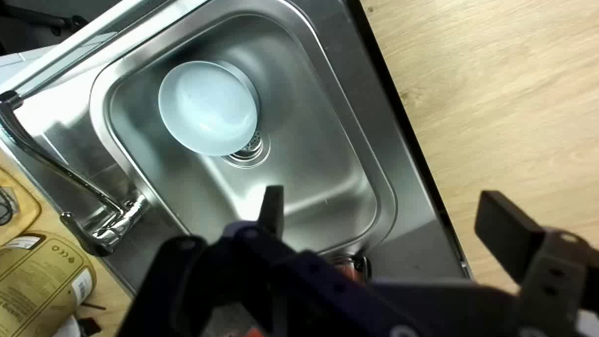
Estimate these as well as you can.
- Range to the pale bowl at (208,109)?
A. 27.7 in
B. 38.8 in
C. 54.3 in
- A. 27.7 in
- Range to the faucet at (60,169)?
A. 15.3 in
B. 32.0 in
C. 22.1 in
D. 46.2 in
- C. 22.1 in
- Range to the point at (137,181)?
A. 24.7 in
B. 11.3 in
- A. 24.7 in
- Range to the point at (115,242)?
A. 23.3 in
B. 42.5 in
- A. 23.3 in
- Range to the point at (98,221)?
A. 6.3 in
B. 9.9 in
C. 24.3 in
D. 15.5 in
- C. 24.3 in
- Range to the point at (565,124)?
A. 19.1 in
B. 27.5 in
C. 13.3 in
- A. 19.1 in
